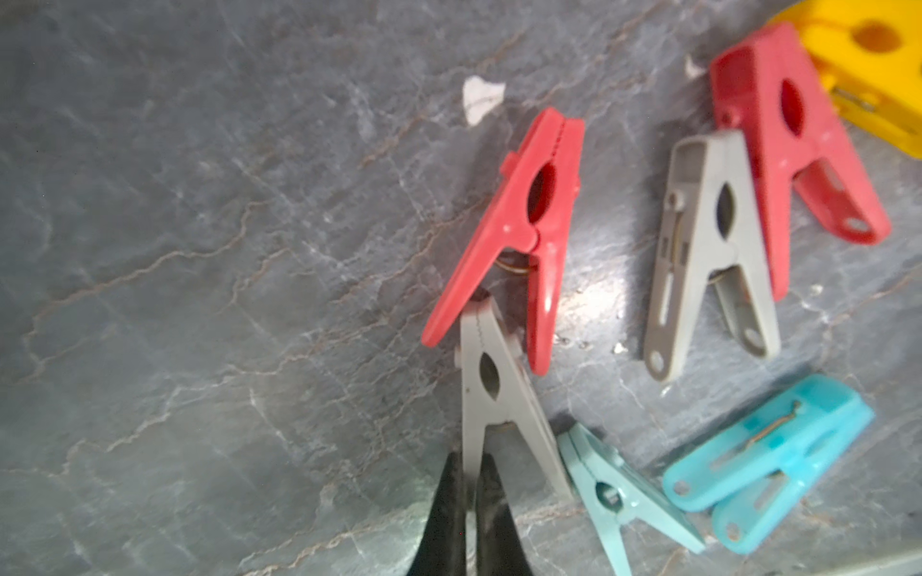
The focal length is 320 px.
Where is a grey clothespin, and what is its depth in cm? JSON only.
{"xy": [712, 246], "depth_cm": 7.1}
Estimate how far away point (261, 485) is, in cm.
9.5
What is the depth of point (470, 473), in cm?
8.3
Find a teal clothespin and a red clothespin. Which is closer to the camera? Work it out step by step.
Teal clothespin: at (757, 466), depth ~ 8.9 cm
Red clothespin: at (766, 89), depth ~ 6.4 cm
Compare the depths: 6.4 < 8.9
Closer: red clothespin
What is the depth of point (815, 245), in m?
0.085
